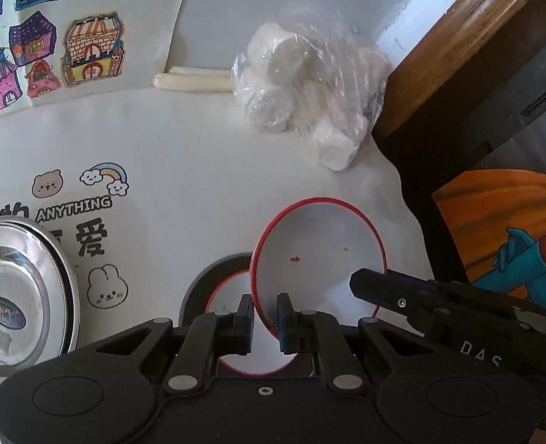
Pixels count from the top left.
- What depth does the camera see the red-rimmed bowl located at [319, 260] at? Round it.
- 18 cm
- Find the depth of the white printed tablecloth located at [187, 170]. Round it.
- 31 cm
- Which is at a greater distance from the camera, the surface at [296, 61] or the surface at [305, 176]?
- The surface at [305, 176]
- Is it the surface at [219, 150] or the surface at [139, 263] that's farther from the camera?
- The surface at [219, 150]
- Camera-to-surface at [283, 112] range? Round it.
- 35 cm
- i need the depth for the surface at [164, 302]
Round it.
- 24 cm
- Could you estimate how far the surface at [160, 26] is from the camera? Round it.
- 27 cm
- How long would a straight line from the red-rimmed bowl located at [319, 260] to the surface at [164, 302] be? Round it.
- 16 cm
